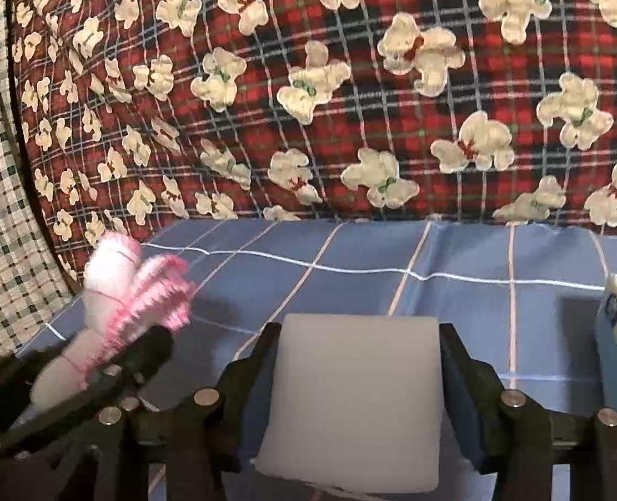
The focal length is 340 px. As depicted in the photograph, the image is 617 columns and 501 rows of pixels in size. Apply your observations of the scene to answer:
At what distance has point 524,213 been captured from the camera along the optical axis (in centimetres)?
28.7

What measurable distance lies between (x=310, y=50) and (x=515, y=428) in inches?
12.26

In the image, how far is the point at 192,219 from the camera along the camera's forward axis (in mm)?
489

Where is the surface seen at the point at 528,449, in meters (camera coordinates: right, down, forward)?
(0.043, 0.042, 0.050)

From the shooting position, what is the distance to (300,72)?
0.947ft

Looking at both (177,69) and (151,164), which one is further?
(151,164)

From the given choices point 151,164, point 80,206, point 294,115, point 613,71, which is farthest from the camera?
point 80,206

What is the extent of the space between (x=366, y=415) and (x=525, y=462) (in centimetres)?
4.9

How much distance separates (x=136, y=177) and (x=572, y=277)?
61.7 centimetres

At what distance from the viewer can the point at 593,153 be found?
220 millimetres

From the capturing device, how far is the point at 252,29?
10.91 inches

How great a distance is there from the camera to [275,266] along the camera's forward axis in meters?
0.326

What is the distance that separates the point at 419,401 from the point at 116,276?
0.137m

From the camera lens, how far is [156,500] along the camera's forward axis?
0.140m

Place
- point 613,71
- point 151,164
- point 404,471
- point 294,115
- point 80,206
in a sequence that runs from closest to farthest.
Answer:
1. point 404,471
2. point 613,71
3. point 294,115
4. point 151,164
5. point 80,206

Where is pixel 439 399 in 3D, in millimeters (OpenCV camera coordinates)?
(36, 44, 87)

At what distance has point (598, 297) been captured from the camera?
18.8 cm

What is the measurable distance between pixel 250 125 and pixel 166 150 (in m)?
0.175

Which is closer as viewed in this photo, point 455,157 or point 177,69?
point 455,157

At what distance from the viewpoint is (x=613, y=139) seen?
20.2 centimetres

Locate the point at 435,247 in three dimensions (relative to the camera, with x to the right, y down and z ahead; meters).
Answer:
(0.116, -0.002, 0.297)

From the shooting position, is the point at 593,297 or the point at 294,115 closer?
the point at 593,297

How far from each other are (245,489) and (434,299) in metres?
0.183
